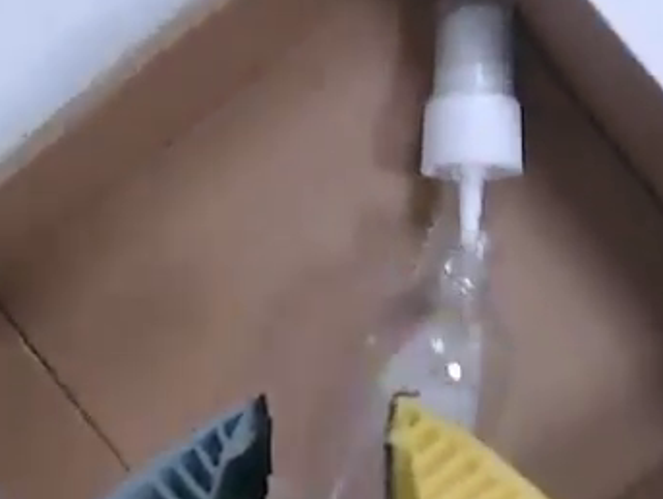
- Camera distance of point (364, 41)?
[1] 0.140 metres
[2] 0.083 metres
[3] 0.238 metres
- 3
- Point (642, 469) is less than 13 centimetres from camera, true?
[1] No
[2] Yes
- 1
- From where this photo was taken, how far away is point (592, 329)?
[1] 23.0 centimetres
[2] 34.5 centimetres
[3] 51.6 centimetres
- 1
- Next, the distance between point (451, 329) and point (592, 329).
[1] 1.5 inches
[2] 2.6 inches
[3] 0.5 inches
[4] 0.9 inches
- 1
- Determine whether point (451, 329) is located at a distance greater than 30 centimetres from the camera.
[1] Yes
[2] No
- 2
